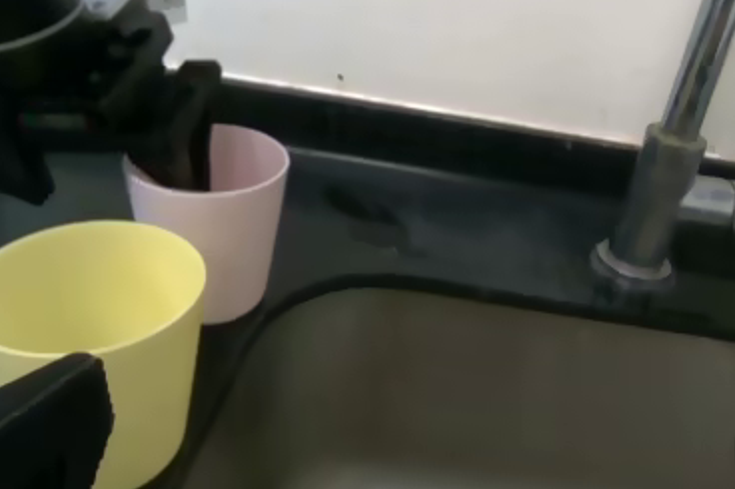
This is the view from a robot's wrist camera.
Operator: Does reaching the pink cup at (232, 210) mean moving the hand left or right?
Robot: left
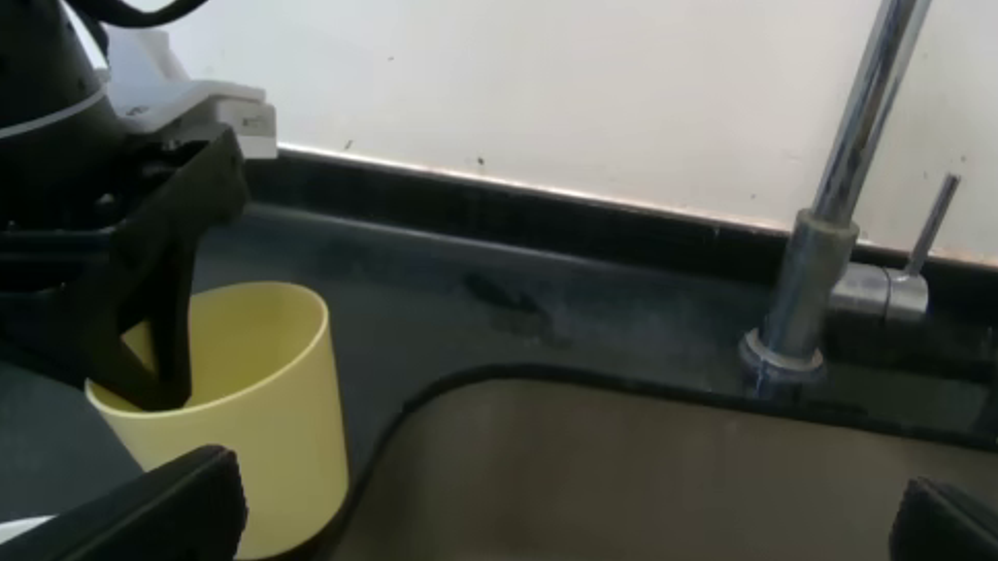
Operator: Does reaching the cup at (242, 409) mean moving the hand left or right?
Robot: left
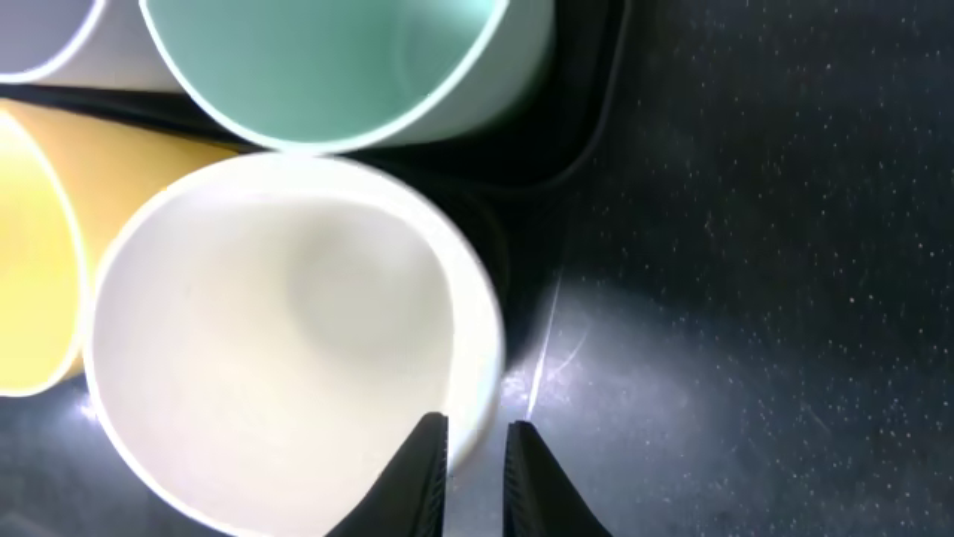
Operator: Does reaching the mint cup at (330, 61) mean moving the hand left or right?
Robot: left
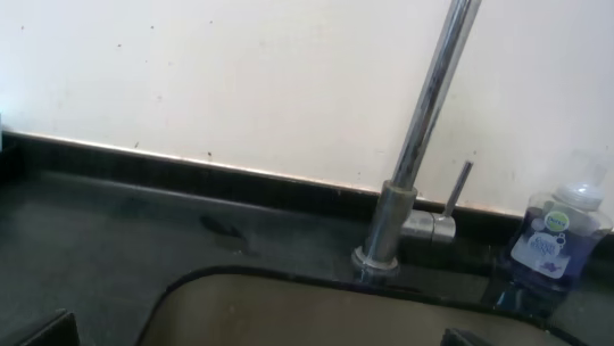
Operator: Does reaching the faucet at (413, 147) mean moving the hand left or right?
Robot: right
